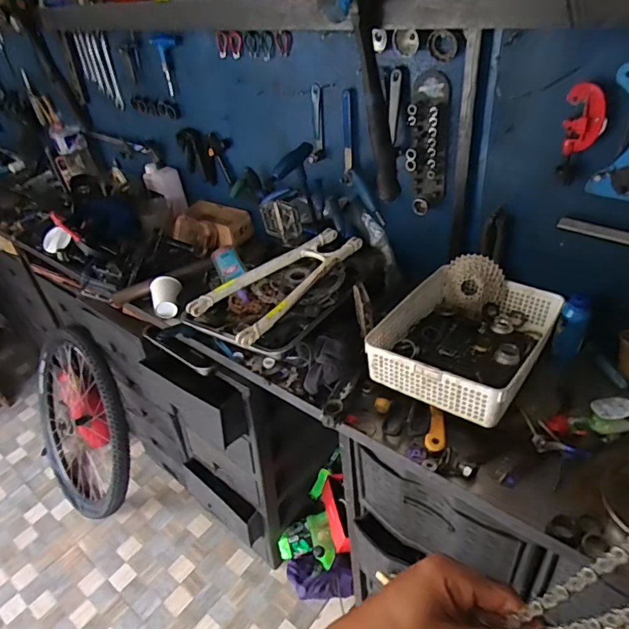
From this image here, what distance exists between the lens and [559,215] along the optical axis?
32.42 inches

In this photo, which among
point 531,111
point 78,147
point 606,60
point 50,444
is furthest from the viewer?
point 50,444

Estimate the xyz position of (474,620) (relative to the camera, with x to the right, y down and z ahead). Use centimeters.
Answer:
(11.4, 21.9, 34.8)

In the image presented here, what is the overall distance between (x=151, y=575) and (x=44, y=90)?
1585mm

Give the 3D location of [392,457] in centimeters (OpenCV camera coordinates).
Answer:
(12.7, 23.1, 78.4)

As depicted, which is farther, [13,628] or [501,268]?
[13,628]

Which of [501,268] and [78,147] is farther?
[78,147]

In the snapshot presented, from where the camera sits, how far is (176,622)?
140.3 centimetres

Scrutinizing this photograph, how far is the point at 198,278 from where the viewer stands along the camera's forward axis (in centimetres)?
121.2

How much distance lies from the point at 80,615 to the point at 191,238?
3.802ft

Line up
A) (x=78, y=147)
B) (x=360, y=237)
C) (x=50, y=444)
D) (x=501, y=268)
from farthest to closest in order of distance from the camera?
1. (x=50, y=444)
2. (x=78, y=147)
3. (x=360, y=237)
4. (x=501, y=268)

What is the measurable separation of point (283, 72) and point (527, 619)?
103.6cm

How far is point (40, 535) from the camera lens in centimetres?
165.1

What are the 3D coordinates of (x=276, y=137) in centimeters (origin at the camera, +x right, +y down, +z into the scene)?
(-9.0, -41.2, 113.3)

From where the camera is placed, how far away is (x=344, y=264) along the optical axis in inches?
40.23

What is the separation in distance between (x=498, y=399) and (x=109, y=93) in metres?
1.421

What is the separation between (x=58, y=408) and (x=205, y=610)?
888 mm

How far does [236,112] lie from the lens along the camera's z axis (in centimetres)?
118.6

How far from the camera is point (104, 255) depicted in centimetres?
137.8

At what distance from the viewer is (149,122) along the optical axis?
1421mm

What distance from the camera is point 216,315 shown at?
100.9cm

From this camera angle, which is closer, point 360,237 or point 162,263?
point 360,237

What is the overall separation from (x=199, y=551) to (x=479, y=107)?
58.40 inches
